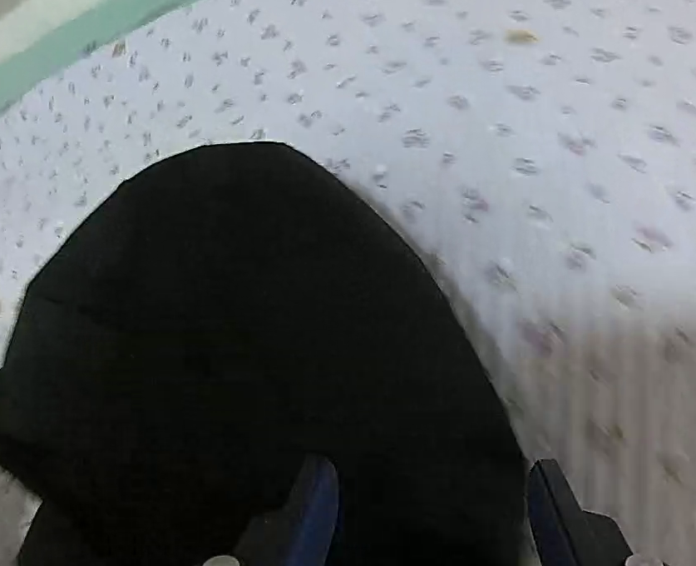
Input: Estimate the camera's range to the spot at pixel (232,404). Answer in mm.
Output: Roughly 193 millimeters from the viewpoint.
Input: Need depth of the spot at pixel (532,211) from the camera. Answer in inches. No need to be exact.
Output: About 9 inches from the camera.
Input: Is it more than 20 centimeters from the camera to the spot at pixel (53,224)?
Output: yes
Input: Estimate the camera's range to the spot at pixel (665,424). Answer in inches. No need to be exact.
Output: Maybe 6 inches.
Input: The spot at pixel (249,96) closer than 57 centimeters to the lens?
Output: yes
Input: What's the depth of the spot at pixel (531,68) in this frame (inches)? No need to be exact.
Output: Roughly 11 inches.
